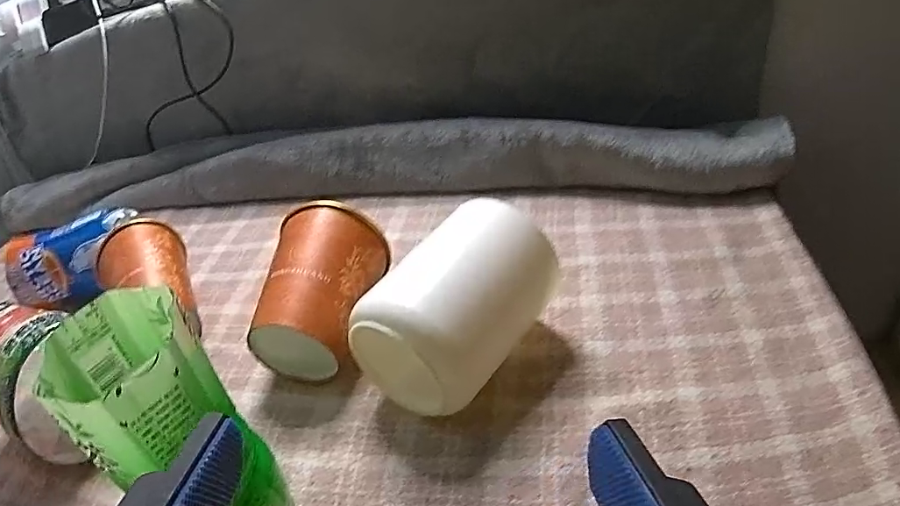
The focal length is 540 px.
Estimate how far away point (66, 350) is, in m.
0.17
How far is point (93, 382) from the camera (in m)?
0.18
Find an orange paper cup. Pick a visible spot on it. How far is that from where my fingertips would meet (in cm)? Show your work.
Where the fingertips would meet: at (415, 431), depth ≈ 12.9 cm
Orange paper cup: at (331, 255), depth ≈ 29.1 cm
Ahead = object depth - fingertip depth = 29.1 - 12.9 = 16.2 cm
Right of the fingertips ≈ -4.4 cm
Down from the fingertips ≈ -5.1 cm
Straight-line distance = sqrt(ahead^2 + right^2 + down^2) = sqrt(16.2^2 + (-4.4)^2 + (-5.1)^2) = 17.5 cm
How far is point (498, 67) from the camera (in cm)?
41.1
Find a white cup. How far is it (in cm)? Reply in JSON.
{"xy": [443, 318], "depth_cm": 22.9}
